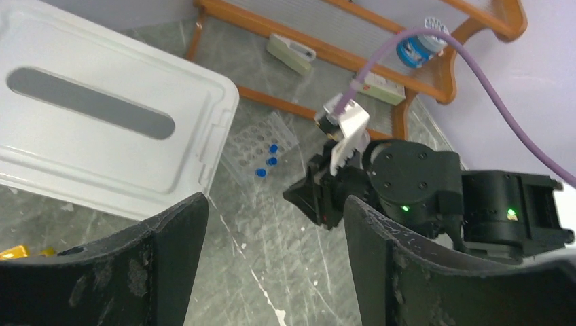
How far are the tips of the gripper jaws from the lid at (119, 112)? That's about 27.0 cm.
